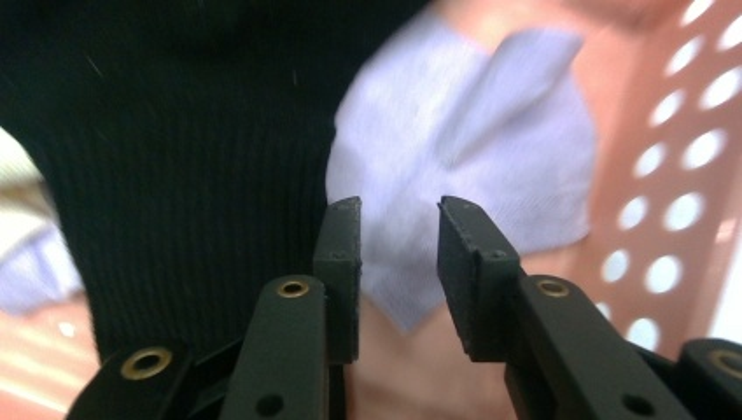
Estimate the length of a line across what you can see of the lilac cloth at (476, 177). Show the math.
Real span ≈ 8.3 cm
Edge pixels: (329, 162), (587, 189)
Span in pixels = √((587 - 329)² + (189 - 162)²) = 259 px
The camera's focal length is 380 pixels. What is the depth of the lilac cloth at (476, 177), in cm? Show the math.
Depth = focal length × real span / span in pixels = 380 × 8.3 / 259 = 12.2 cm
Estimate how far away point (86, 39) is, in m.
0.131
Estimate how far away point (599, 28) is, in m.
0.128
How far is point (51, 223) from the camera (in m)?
0.126
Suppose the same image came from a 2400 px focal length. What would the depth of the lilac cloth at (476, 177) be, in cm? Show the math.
Depth = focal length × real span / span in pixels = 2400 × 8.3 / 259 = 76.9 cm
